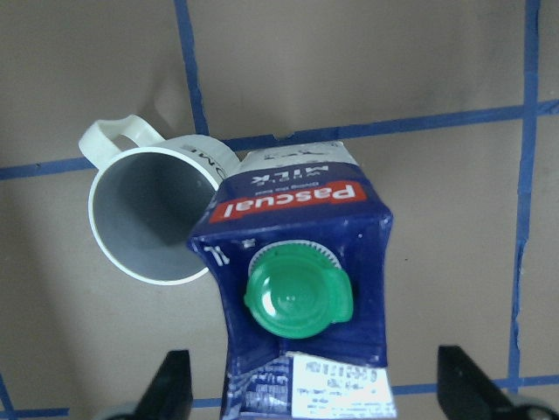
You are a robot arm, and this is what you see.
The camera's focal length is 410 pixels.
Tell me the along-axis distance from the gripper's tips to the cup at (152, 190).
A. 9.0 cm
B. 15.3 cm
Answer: B.
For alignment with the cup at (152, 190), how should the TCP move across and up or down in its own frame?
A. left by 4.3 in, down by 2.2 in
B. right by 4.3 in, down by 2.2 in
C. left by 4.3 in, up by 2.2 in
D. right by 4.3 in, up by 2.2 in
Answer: C.
